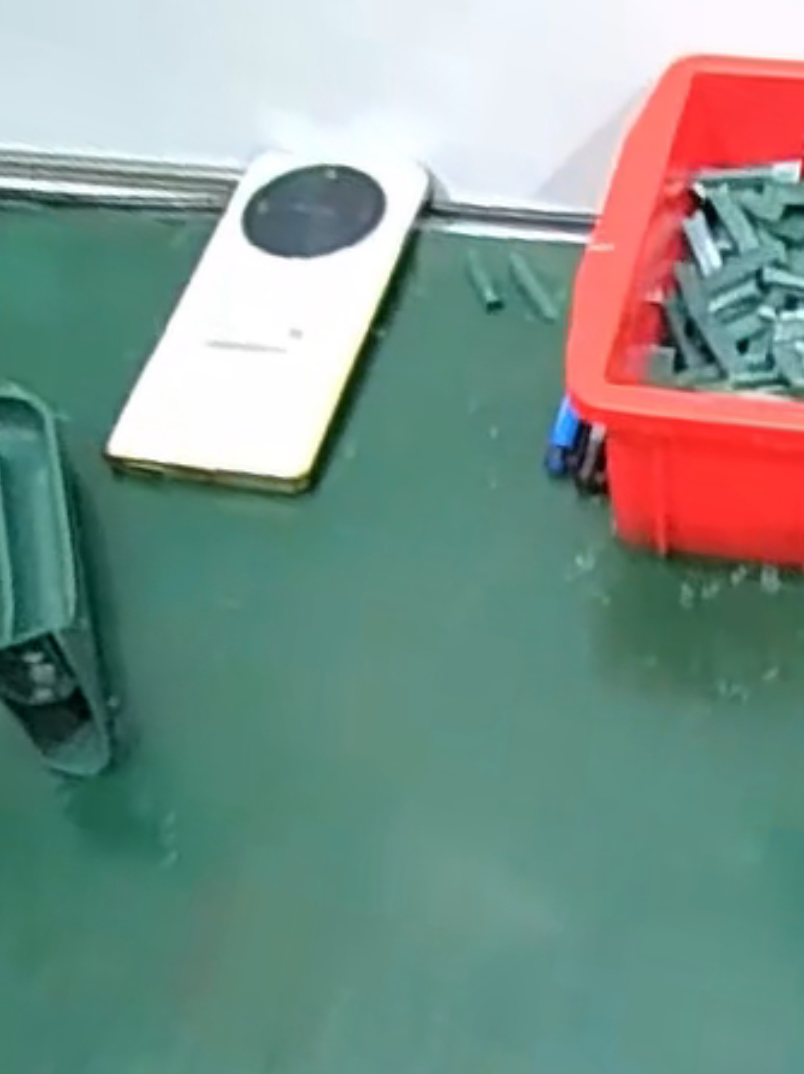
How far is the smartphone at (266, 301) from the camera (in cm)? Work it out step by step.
Edges: (337, 154), (201, 478)
Physical size across the line of sight ≈ 12.9 cm
Apparent size = sqrt((337 - 201)^2 + (478 - 154)^2) = 351 px
Focal length ≈ 1490 px
Distance = focal length * physical size / apparent size = 1490 * 12.9 / 351 = 54.8 cm
